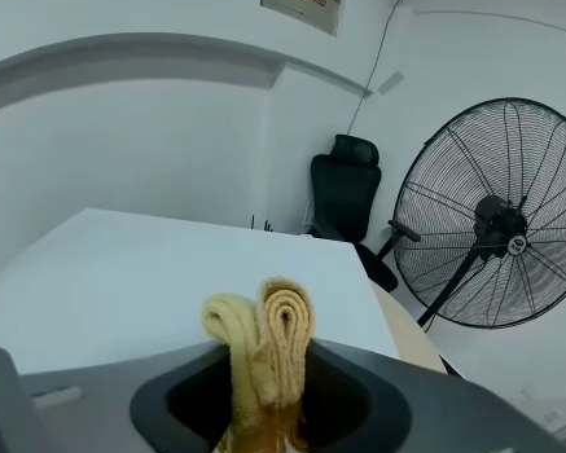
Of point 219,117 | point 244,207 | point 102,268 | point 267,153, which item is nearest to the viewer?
point 102,268

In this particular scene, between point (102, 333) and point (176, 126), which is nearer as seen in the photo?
point (102, 333)

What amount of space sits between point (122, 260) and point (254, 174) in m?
1.042

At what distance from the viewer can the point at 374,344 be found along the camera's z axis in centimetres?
13.6

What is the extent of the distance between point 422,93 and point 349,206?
2.801 feet

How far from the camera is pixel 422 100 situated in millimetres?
941

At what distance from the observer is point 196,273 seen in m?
0.179

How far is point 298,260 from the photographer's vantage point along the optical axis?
0.729ft

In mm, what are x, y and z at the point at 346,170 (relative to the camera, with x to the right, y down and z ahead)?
(400, -359, 1200)

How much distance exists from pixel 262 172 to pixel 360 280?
3.451 feet

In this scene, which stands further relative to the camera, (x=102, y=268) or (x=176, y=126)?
(x=176, y=126)

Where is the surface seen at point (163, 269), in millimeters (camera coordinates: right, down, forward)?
(-120, 42, 174)

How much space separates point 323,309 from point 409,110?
1395 mm

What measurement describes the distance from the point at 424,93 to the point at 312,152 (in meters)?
0.785

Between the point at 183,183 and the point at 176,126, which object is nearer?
the point at 176,126

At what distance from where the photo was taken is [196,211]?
1.070 meters

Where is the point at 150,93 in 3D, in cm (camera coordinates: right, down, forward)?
(-57.8, -61.0, 69.1)

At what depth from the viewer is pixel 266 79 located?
92.8 cm

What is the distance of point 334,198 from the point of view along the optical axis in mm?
1234

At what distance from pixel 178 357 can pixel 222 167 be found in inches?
42.77

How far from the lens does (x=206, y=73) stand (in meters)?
0.773

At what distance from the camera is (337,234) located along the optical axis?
893mm

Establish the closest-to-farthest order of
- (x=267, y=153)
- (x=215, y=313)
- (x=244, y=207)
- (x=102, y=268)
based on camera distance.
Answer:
(x=215, y=313) < (x=102, y=268) < (x=267, y=153) < (x=244, y=207)
